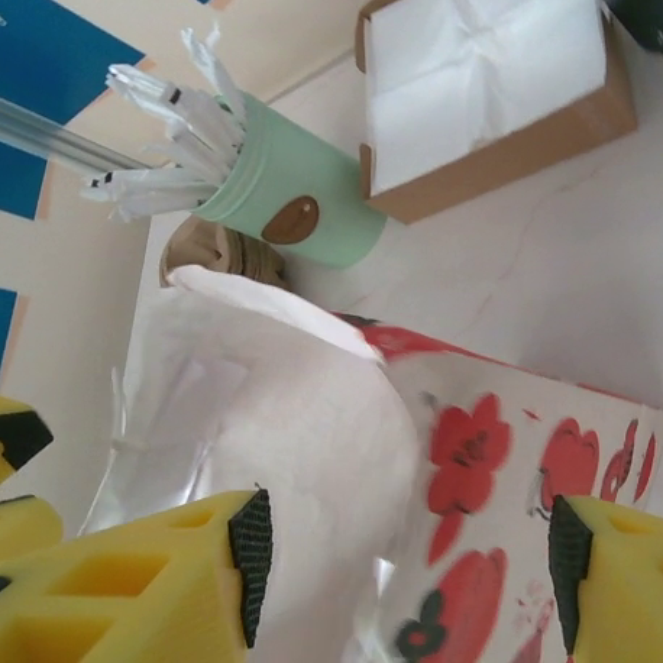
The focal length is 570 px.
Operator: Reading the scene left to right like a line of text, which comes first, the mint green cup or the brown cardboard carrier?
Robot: the mint green cup
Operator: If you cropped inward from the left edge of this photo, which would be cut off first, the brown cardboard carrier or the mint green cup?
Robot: the mint green cup
